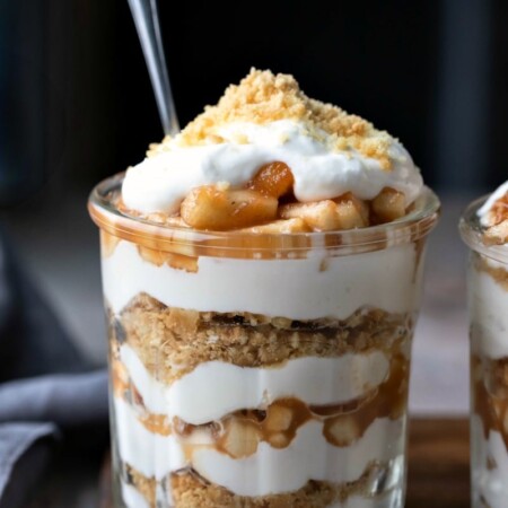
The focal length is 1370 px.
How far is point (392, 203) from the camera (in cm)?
33.2
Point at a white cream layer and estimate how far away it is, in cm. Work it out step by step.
Location: (269, 283)
Edge pixels: (104, 281), (415, 283)
Size in the image = √((415 − 104)² + (283 − 281)²) = 311 px
Actual size ≈ 7.3 cm
Distance = focal length × actual size ÷ size in the image = 1370 × 7.3 ÷ 311 = 32.2 cm
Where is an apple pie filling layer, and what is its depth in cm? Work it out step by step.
Location: (265, 410)
Edge pixels: (132, 412), (405, 401)
Size in the image = √((405 − 132)² + (412 − 401)²) = 273 px
Actual size ≈ 6.6 cm
Distance = focal length × actual size ÷ size in the image = 1370 × 6.6 ÷ 273 = 33.1 cm
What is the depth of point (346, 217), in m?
0.32
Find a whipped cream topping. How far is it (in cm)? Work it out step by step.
Location: (264, 149)
Edge pixels: (127, 172), (411, 163)
Size in the image = √((411 − 127)² + (172 − 163)²) = 284 px
Actual size ≈ 6.7 cm
Distance = focal length × actual size ÷ size in the image = 1370 × 6.7 ÷ 284 = 32.3 cm
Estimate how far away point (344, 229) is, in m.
0.32
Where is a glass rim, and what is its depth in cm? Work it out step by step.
Location: (261, 239)
Edge pixels: (95, 222), (427, 233)
Size in the image = √((427 − 95)² + (233 − 222)²) = 332 px
Actual size ≈ 7.8 cm
Distance = focal length × actual size ÷ size in the image = 1370 × 7.8 ÷ 332 = 32.2 cm
